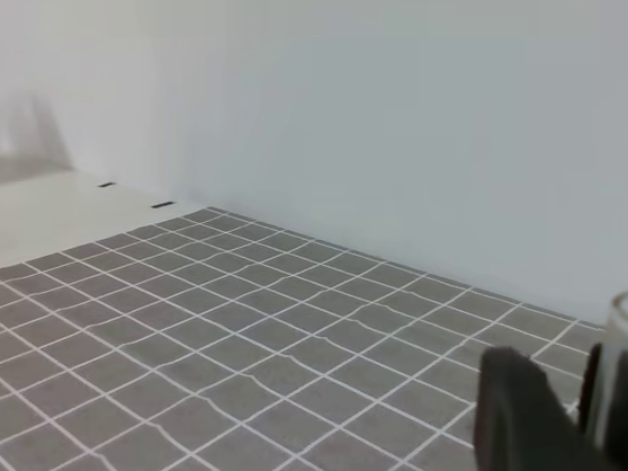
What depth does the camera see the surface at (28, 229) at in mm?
796 millimetres
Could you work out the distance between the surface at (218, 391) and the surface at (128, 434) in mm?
67 millimetres
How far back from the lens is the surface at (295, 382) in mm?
463 millimetres
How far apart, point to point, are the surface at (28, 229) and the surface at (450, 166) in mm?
492 millimetres
